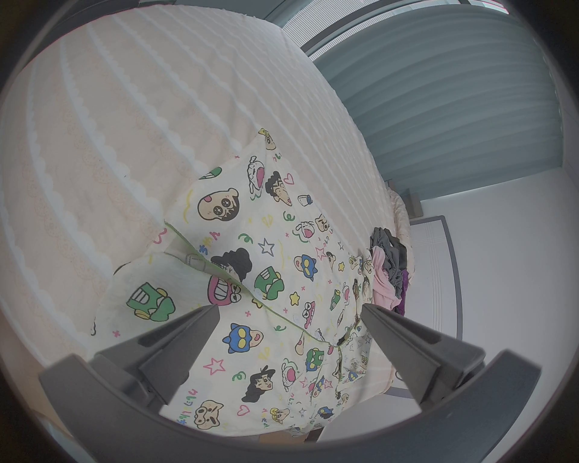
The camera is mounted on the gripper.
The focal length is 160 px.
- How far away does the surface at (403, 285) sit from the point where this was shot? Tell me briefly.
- The camera is 0.596 meters from the surface at (403, 285).
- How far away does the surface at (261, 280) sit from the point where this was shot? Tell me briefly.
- The camera is 0.206 meters from the surface at (261, 280).
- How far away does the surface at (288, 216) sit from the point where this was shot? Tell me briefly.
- The camera is 0.267 meters from the surface at (288, 216).
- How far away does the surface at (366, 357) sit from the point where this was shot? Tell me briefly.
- The camera is 0.389 meters from the surface at (366, 357).
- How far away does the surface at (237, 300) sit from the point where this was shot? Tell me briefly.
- The camera is 0.179 meters from the surface at (237, 300).
